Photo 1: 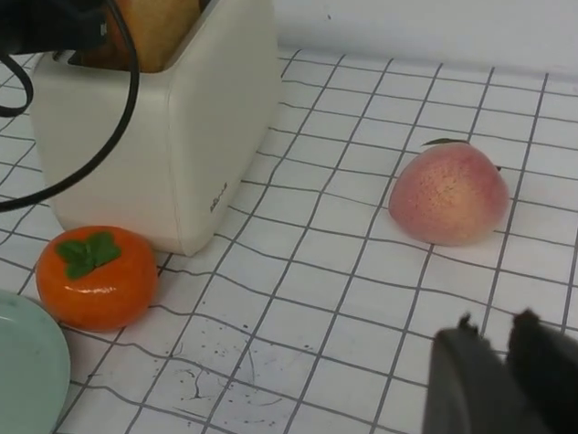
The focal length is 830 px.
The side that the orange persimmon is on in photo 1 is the left.
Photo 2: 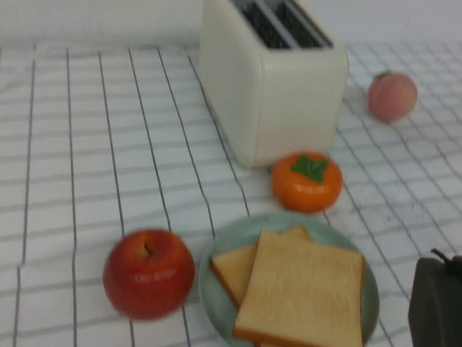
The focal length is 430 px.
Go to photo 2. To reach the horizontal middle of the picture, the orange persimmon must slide left.
